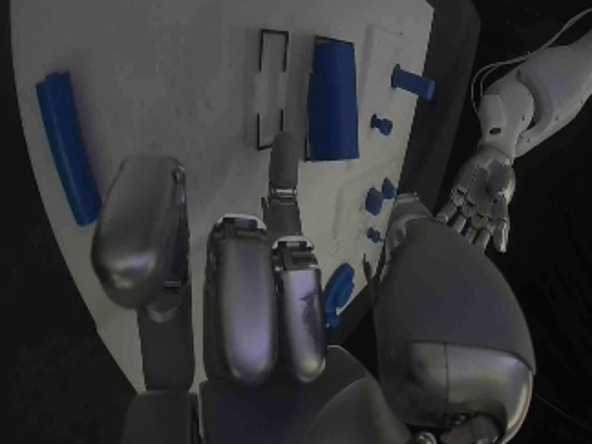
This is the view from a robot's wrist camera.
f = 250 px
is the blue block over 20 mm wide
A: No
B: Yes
B
